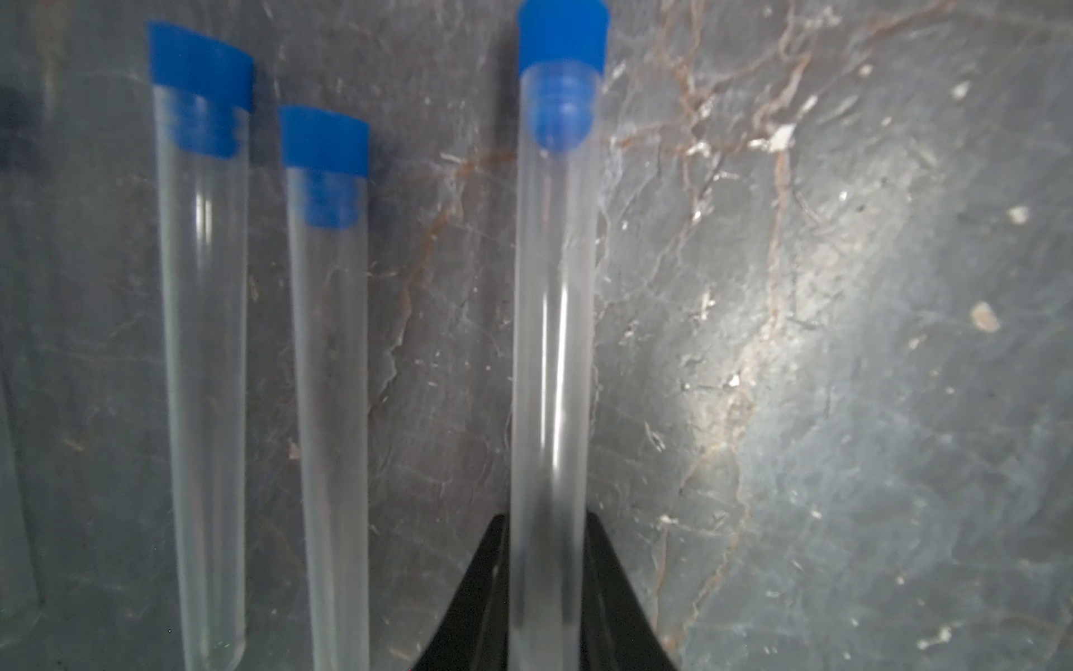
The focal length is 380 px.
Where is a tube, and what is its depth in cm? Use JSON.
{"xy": [564, 26], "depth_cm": 6.6}
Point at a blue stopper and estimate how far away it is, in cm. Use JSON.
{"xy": [199, 66], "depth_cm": 7.5}
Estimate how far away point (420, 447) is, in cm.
9.6
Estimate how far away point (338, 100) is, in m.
0.08
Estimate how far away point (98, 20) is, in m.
0.08
